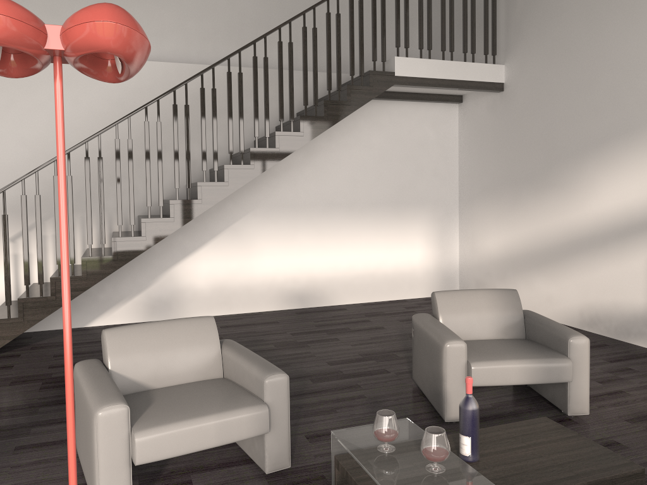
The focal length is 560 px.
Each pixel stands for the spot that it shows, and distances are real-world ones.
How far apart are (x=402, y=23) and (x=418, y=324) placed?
594 centimetres

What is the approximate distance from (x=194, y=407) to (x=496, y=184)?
5.36 m

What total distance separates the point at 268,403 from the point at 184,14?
6138 mm

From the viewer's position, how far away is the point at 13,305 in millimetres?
5753

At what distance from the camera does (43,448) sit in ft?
10.6

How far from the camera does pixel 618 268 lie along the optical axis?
537cm

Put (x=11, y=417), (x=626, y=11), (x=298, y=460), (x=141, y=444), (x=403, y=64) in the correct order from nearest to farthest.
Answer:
(x=141, y=444) → (x=298, y=460) → (x=11, y=417) → (x=626, y=11) → (x=403, y=64)

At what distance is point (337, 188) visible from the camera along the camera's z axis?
725cm

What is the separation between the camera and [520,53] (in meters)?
6.59

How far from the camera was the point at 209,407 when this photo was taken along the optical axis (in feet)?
8.93

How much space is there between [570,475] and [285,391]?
135 centimetres

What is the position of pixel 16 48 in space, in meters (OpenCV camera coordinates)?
(-0.54, -0.30, 0.98)

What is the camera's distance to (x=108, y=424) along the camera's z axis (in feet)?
7.99

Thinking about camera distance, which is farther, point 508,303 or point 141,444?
point 508,303

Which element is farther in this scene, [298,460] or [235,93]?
[235,93]

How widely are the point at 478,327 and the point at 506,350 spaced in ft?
1.40

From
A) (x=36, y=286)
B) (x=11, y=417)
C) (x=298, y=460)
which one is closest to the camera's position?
(x=298, y=460)

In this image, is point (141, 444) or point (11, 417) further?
point (11, 417)

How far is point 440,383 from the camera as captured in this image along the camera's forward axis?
11.4 feet

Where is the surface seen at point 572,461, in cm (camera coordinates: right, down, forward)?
(109, 106, 246)

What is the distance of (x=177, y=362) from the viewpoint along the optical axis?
3189 mm

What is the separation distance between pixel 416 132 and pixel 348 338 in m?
3.28

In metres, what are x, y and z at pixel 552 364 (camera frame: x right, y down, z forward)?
(1.40, 0.87, 3.42)
